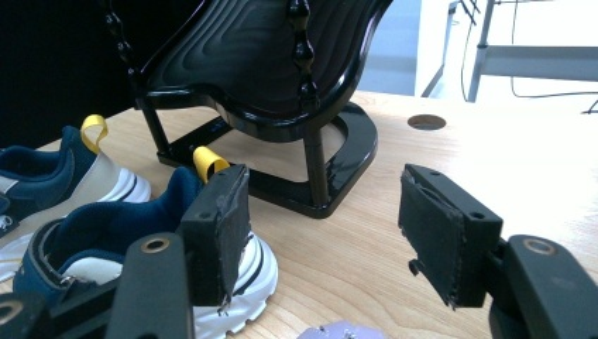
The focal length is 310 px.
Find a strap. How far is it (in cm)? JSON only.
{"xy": [93, 120], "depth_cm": 28.3}
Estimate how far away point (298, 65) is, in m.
0.218
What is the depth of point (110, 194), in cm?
29.5
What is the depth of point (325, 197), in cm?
28.4
